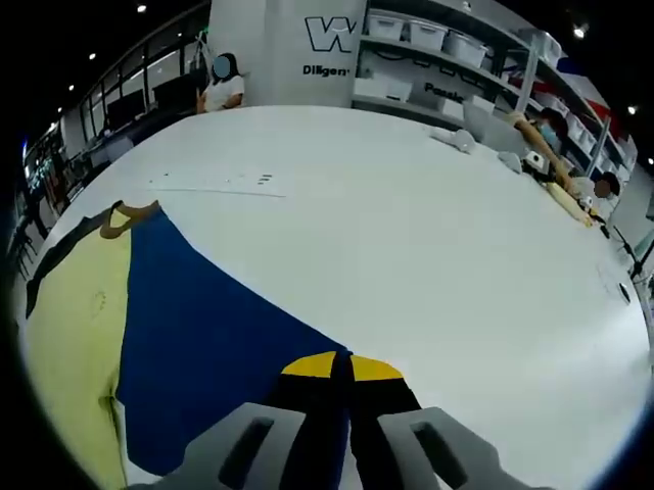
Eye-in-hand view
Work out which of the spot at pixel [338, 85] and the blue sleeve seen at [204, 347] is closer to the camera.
The blue sleeve seen at [204, 347].

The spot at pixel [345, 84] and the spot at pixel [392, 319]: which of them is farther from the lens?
The spot at pixel [345, 84].

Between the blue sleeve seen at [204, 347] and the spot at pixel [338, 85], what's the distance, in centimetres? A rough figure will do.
Around 247 centimetres.

